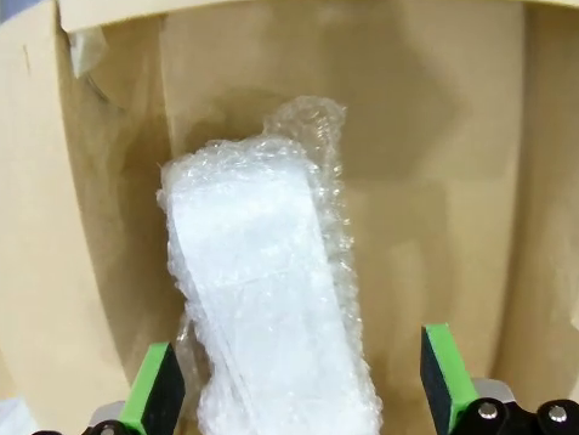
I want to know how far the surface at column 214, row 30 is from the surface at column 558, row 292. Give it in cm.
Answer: Approximately 19.7 centimeters.
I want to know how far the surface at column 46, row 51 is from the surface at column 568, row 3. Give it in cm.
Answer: Approximately 16.1 centimeters.
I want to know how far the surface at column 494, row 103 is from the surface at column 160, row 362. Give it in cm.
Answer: Approximately 18.3 centimeters.
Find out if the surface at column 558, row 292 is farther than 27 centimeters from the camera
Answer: No.
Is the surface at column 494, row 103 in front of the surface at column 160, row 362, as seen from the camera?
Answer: No.
